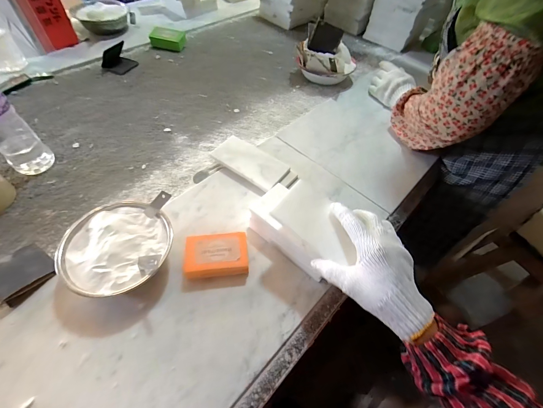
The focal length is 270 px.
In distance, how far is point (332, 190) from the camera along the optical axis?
53.1 centimetres

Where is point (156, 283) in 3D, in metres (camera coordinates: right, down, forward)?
(-0.171, 0.119, 0.400)

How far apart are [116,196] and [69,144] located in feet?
0.624

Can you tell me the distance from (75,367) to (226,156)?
38.7cm

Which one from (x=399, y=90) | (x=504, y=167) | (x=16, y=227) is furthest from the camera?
(x=399, y=90)

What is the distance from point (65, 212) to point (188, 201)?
0.213 metres

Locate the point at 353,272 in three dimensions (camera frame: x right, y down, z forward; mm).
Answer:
(97, 81, 316)

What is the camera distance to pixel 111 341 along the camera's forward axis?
0.348 meters

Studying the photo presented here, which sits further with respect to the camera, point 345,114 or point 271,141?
point 345,114

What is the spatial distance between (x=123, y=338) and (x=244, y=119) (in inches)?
20.00

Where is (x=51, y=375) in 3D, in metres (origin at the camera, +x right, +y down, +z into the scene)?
(-0.267, 0.207, 0.324)

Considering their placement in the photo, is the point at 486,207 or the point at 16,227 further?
the point at 486,207

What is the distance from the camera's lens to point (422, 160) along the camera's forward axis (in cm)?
60.6

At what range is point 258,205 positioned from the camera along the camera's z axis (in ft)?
1.407

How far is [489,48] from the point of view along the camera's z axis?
397 millimetres

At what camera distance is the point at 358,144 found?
613 mm

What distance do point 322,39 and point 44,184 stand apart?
724 millimetres

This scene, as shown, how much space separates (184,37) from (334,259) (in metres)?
0.853

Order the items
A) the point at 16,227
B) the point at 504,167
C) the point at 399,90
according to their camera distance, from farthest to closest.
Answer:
the point at 399,90 → the point at 504,167 → the point at 16,227

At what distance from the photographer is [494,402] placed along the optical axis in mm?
262

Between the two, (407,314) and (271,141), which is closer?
(407,314)

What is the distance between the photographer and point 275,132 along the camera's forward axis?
0.639 meters

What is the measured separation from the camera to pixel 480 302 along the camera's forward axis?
1212 mm
